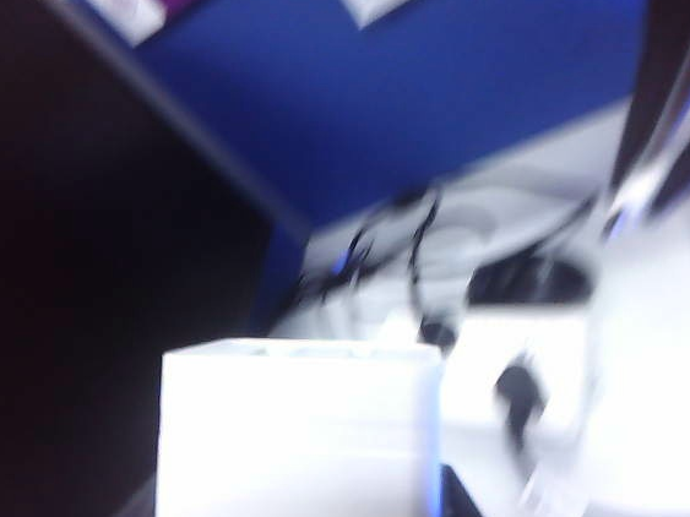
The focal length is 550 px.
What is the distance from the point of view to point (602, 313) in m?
0.43

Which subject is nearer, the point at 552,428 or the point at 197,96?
the point at 552,428

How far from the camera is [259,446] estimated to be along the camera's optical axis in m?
0.08

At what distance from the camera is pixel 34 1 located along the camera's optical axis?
0.38 m

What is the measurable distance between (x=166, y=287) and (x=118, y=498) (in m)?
0.14

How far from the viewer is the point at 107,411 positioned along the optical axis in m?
0.34

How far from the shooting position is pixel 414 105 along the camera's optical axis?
25.50 inches

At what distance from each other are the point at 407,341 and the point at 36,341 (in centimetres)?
28.8

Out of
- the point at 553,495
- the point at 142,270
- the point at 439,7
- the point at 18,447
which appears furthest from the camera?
the point at 439,7

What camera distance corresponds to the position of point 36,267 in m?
0.32

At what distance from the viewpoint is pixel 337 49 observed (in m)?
0.60

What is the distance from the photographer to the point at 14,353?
11.76 inches

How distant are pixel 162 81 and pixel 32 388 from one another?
47.0 cm

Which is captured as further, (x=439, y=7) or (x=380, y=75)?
(x=380, y=75)

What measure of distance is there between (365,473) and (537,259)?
1.320 ft

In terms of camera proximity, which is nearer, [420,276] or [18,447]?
[18,447]

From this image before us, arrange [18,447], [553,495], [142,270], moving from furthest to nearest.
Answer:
[142,270] → [553,495] → [18,447]

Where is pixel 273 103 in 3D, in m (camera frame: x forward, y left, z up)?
(0.674, 0.086, 0.188)

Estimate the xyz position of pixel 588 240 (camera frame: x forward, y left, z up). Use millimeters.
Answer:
(476, -210, 15)

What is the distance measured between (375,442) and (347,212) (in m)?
0.73

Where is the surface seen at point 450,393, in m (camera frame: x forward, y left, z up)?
(0.433, -0.082, -0.106)

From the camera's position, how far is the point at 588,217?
49.1cm

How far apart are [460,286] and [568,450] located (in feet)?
0.61
